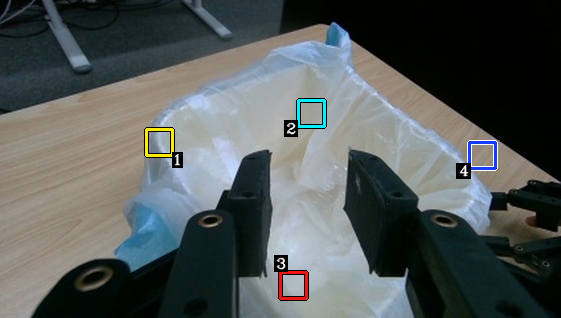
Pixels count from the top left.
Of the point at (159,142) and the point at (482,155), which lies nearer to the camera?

point at (159,142)

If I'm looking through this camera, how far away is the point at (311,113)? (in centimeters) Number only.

25.3

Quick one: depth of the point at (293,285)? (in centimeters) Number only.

24.7

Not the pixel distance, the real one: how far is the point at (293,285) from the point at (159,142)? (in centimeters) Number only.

16.7

